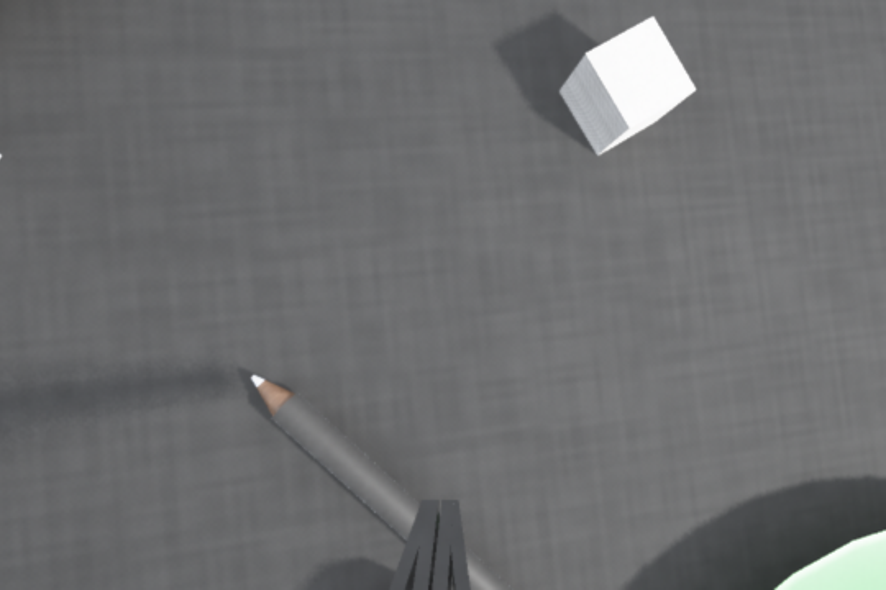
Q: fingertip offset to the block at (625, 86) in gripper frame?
right by 0.050 m / up by 0.076 m / forward by 0.090 m
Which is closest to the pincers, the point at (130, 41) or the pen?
the pen
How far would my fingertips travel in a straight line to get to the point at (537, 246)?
roughly 0.094 m
